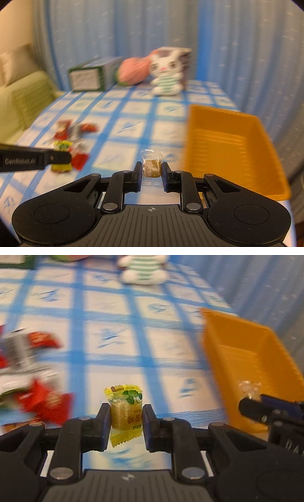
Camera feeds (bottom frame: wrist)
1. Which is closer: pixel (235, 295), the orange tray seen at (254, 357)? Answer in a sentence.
Between pixel (235, 295) and the orange tray seen at (254, 357), the one more in the foreground is the orange tray seen at (254, 357).
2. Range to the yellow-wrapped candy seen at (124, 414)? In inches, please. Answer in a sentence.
From the viewpoint of this photo, the yellow-wrapped candy seen at (124, 414) is 5.9 inches away.
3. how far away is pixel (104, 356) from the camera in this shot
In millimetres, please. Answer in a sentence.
The distance between the lens and pixel (104, 356) is 351 millimetres.
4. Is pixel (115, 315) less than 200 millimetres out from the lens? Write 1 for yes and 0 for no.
0
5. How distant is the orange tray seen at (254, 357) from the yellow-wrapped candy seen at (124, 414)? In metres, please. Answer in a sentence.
The yellow-wrapped candy seen at (124, 414) and the orange tray seen at (254, 357) are 0.450 metres apart.
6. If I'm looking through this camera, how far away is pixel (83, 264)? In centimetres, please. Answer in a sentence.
The camera sees pixel (83, 264) at a depth of 54.3 centimetres.
